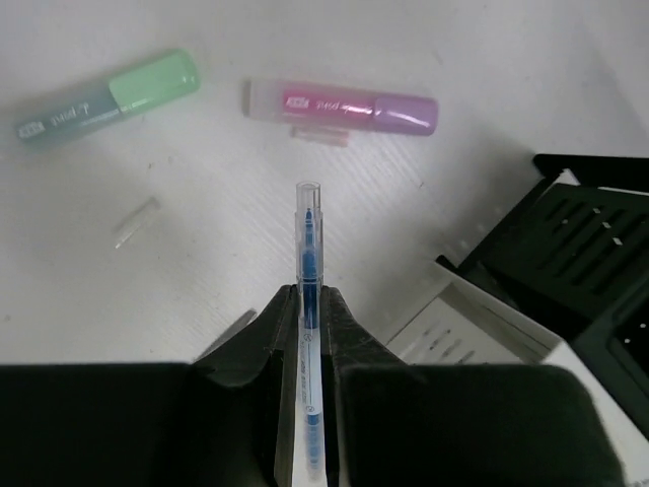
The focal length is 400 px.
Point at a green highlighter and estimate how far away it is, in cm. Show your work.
Location: (165, 78)
Endpoints: (19, 138), (195, 66)
Size in pixels = √((195 - 19)² + (138 - 66)²) = 190 px
Real size ≈ 9.9 cm
Distance from the camera = focal length × real size / size in pixels = 400 × 9.9 / 190 = 20.8 cm
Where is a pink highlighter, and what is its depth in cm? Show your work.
Location: (278, 100)
Endpoints: (249, 98), (437, 116)
Size in pixels = √((437 - 249)² + (116 - 98)²) = 189 px
Real size ≈ 11.6 cm
Distance from the camera = focal length × real size / size in pixels = 400 × 11.6 / 189 = 24.6 cm
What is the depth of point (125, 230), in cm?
24.1
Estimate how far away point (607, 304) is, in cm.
17.1
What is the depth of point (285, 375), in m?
0.080
